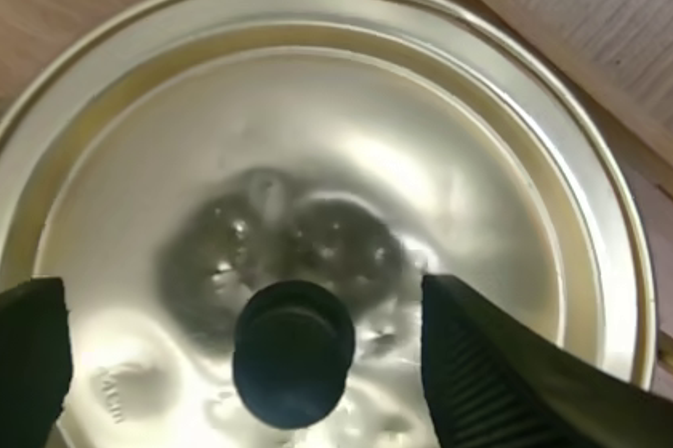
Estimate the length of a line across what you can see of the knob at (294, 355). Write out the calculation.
True size ≈ 3.1 cm
Edge pixels: (294, 280), (294, 429)
Size in pixels = 429 - 280 = 149 px
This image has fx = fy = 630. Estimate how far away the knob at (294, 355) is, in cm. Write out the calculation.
Distance = focal length × true size / size in pixels = 630 × 3.1 / 149 = 13.1 cm
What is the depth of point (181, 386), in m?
0.15
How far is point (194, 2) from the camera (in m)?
0.14
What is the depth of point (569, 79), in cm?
19.6
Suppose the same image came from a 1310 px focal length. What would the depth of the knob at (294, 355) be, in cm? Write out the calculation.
Distance = focal length × true size / size in pixels = 1310 × 3.1 / 149 = 27.3 cm
